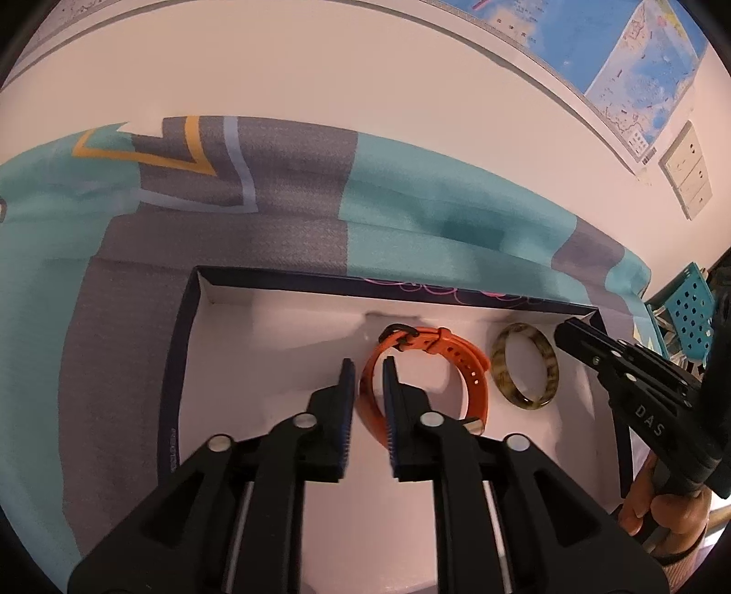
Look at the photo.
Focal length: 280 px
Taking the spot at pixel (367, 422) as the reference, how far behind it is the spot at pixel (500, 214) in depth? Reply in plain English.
It's 105 mm deeper.
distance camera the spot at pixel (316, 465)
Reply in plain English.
It's 60 mm away.
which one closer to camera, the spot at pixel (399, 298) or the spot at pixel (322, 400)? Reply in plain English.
The spot at pixel (322, 400) is in front.
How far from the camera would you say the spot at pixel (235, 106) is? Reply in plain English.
Depth: 147 mm.
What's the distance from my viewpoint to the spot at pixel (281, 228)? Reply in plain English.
It's roughly 165 mm from the lens.
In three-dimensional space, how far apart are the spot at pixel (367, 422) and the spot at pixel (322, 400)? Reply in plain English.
Approximately 45 mm.
